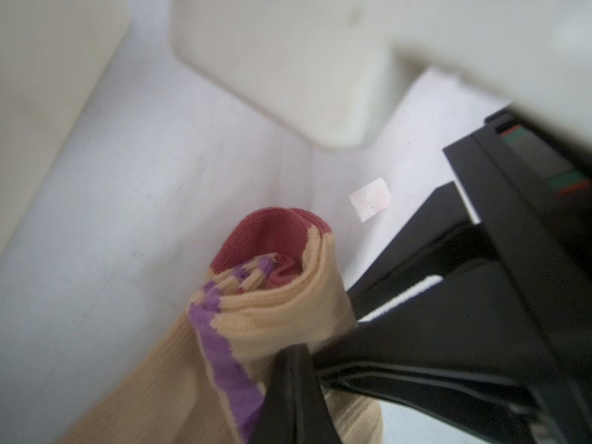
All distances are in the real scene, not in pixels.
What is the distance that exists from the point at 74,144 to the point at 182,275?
0.213ft

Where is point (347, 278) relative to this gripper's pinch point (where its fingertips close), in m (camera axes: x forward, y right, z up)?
(0.048, 0.031, 0.019)

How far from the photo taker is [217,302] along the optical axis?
82 mm

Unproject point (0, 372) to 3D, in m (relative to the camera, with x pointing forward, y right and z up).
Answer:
(0.083, -0.098, -0.047)

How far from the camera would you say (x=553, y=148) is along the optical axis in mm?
65

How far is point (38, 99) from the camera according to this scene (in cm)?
7.5

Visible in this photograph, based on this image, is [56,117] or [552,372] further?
[56,117]

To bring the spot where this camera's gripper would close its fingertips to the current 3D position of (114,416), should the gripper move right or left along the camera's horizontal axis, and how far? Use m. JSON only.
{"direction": "left", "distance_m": 0.062}

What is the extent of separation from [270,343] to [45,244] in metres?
0.090

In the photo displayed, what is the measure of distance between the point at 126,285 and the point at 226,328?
5.2 centimetres

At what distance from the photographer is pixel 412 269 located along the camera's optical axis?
0.268ft

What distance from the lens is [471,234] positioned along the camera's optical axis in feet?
0.234

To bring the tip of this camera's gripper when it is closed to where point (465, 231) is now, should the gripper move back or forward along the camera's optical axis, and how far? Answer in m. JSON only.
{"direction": "back", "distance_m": 0.024}

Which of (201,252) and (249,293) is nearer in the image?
(249,293)

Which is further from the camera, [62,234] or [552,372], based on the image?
[62,234]

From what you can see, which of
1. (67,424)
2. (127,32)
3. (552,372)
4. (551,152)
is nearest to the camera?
(552,372)

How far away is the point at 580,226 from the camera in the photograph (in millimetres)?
51

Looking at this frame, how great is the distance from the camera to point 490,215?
6.4 centimetres

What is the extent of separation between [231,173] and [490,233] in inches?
4.14

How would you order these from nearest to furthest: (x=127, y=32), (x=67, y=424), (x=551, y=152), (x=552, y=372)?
1. (x=552, y=372)
2. (x=551, y=152)
3. (x=67, y=424)
4. (x=127, y=32)

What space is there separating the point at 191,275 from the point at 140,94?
8.2 cm

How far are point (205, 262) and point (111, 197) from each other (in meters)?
0.046

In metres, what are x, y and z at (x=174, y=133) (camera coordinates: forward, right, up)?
(0.117, -0.058, 0.039)

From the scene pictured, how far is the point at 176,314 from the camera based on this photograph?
106 millimetres

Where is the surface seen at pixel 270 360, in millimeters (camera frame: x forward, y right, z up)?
(85, -9, -44)

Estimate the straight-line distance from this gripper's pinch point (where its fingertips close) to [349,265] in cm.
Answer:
6.5

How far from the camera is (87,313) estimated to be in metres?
0.094
